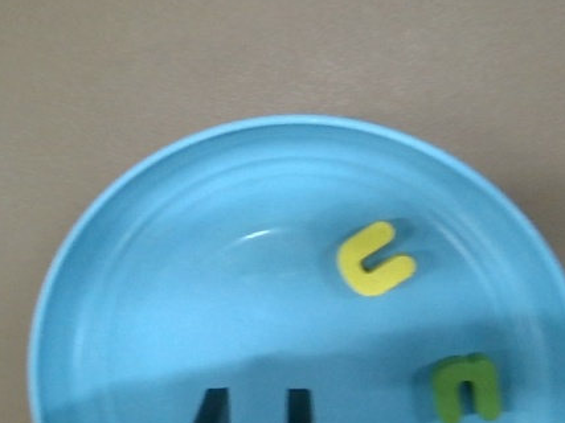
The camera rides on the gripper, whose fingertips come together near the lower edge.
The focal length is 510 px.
Input: Compute the distance between the fingertips and the plate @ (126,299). Tell me briefly.
Output: About 0.071 m straight-line.
